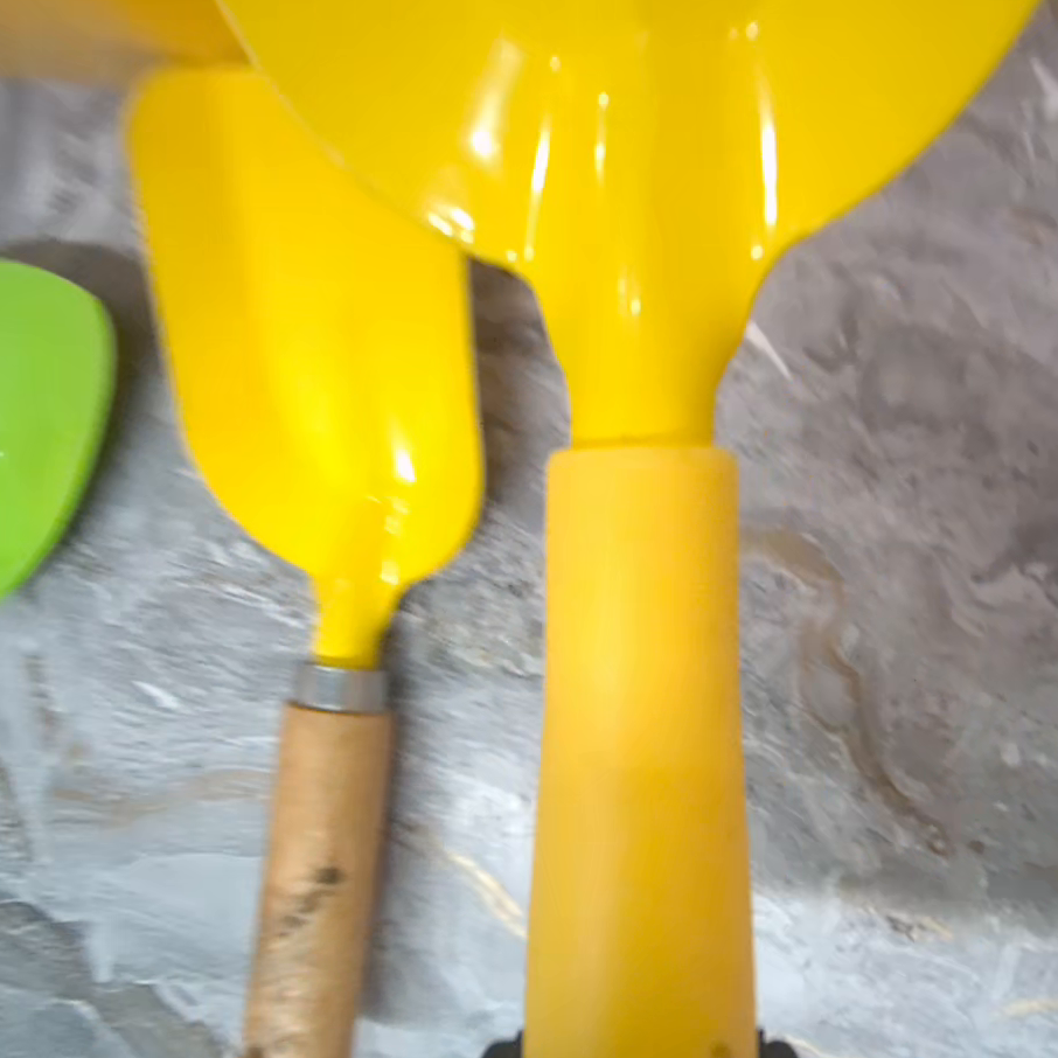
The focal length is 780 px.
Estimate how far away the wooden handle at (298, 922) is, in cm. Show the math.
Actual span ≈ 2.1 cm
Opposite edges: (258, 917), (369, 931)
Span in the image = √((369 − 258)² + (931 − 917)²) = 112 px
Depth = focal length × actual span ÷ span in the image = 780 × 2.1 ÷ 112 = 14.6 cm
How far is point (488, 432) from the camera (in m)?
0.159
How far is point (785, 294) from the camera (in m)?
0.138
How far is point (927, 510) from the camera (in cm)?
13.6
